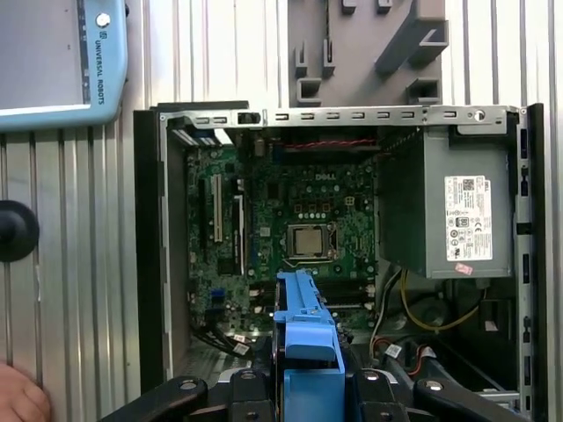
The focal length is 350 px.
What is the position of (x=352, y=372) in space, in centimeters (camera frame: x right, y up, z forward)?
(2.5, -5.6, 12.2)

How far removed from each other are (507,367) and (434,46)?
1.221ft

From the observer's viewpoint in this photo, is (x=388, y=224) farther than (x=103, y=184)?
No

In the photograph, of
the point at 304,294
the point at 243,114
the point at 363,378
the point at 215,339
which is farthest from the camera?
the point at 215,339

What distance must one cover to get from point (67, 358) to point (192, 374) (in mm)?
217

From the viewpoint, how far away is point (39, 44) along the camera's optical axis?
0.438 meters

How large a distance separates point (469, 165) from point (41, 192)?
52.1cm

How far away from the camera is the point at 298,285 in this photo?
0.217 metres

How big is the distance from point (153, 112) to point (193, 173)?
15.9 cm

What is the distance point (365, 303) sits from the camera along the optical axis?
44.7cm

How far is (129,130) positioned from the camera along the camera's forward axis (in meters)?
0.468

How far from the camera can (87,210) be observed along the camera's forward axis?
46.9 centimetres

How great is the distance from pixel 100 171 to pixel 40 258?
0.144m

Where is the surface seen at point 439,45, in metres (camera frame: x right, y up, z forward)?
(0.196, 0.211, 0.429)

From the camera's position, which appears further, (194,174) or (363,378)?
(194,174)

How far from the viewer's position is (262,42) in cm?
47.0

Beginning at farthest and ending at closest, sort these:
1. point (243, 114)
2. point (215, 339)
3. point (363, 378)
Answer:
point (215, 339)
point (243, 114)
point (363, 378)

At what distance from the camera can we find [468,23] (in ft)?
1.554

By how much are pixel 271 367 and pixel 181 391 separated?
0.037 m

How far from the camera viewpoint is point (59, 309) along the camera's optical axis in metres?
0.471

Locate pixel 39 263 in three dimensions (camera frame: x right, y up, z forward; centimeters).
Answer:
(-33.1, -6.6, 47.0)

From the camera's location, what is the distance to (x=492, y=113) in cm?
30.3
